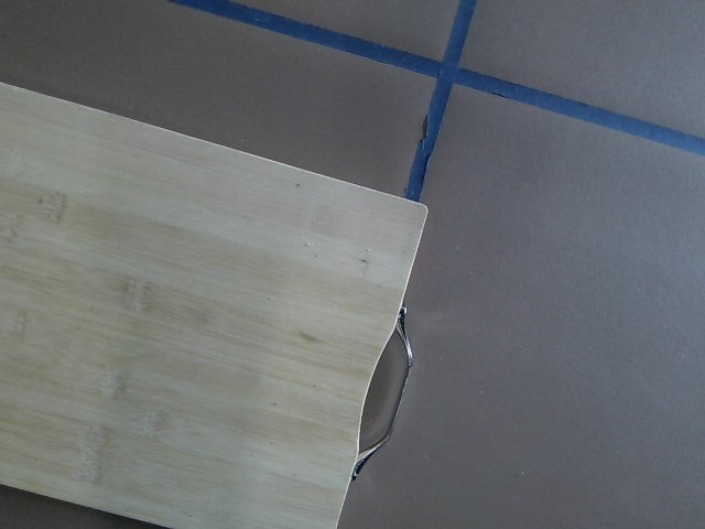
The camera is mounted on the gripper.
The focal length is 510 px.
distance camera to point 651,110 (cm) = 33
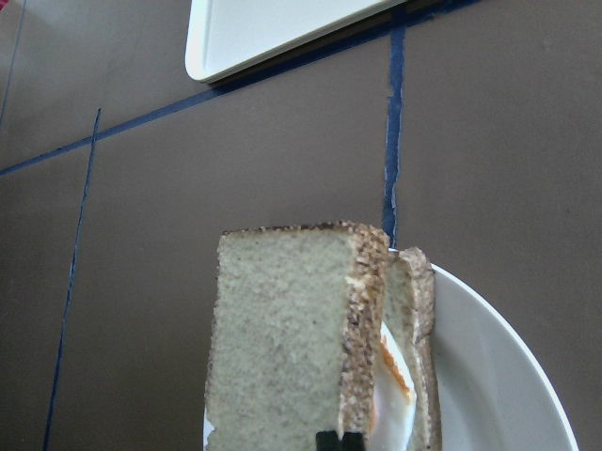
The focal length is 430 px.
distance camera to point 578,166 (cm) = 19
